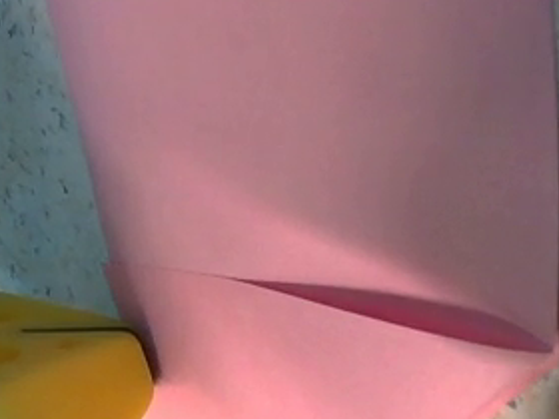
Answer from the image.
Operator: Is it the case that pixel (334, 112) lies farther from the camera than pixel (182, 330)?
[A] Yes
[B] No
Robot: [B] No
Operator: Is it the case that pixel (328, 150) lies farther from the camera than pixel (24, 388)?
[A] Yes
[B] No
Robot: [B] No
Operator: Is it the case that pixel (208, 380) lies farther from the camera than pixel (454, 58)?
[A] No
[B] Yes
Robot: [B] Yes
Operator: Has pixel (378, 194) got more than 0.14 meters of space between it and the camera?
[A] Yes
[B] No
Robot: [B] No
